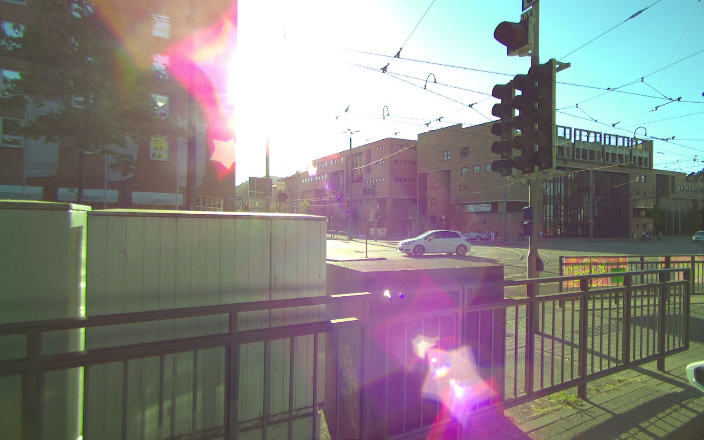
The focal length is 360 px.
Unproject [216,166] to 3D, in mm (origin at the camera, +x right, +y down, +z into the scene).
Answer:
(-10361, -4041, 27037)

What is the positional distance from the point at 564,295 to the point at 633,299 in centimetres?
126

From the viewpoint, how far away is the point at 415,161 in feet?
254

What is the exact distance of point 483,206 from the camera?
215 feet

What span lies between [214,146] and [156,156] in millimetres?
3896

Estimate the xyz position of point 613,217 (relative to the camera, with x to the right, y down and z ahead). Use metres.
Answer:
(49.13, -1.02, 68.40)

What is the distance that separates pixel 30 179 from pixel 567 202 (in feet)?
236

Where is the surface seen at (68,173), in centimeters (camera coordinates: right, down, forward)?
(-1804, -297, 2274)

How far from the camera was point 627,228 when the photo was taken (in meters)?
73.9

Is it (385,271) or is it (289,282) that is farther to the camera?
(385,271)

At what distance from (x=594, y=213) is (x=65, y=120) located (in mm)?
75988

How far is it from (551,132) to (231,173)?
2599 centimetres

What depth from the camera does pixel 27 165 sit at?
18.2m

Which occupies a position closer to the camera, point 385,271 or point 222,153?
point 385,271

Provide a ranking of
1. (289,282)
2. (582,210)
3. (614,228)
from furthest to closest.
(614,228), (582,210), (289,282)

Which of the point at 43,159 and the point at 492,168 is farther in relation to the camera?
the point at 43,159

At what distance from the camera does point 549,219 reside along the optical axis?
214 feet

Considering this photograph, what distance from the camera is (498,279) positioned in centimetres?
1086

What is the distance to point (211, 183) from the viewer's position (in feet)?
88.1

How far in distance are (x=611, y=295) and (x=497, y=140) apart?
4821 millimetres

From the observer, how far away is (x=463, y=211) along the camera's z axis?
204ft

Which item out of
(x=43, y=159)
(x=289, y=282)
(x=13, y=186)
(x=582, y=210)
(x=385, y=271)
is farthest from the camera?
(x=582, y=210)

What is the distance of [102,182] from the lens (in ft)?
77.3
